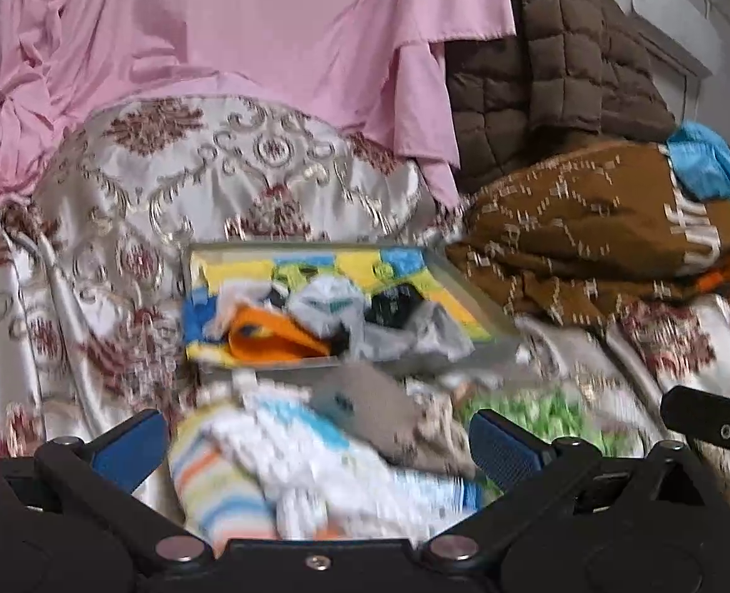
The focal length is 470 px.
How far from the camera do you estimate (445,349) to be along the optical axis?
44.1 centimetres

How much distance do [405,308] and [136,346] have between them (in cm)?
27.0

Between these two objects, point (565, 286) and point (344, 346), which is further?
point (565, 286)

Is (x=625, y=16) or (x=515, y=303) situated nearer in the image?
(x=515, y=303)

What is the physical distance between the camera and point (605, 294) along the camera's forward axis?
548 millimetres

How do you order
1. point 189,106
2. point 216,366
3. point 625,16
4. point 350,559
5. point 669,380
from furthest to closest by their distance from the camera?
1. point 625,16
2. point 189,106
3. point 669,380
4. point 216,366
5. point 350,559

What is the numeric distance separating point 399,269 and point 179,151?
1.174 ft

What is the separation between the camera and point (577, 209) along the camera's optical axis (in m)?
0.574

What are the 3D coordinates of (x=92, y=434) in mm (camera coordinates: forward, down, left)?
(279, 98, 190)

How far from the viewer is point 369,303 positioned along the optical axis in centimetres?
49.0

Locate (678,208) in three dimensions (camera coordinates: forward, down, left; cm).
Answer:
(55.4, -12.5, -45.3)

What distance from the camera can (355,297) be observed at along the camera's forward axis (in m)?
0.472

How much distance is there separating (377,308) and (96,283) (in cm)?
31.7

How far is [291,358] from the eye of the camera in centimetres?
43.2

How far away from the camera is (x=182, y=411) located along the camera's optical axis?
36.0cm

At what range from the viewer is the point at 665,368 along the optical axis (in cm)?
43.6

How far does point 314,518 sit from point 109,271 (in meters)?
0.415

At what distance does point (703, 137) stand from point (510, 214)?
435 mm

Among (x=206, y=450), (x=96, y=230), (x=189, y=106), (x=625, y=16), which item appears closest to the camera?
(x=206, y=450)

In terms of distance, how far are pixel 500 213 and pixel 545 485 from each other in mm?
598

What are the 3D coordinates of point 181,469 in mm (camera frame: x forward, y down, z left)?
(236, 98, 102)

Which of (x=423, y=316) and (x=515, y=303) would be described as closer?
(x=423, y=316)

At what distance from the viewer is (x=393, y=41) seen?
0.842m
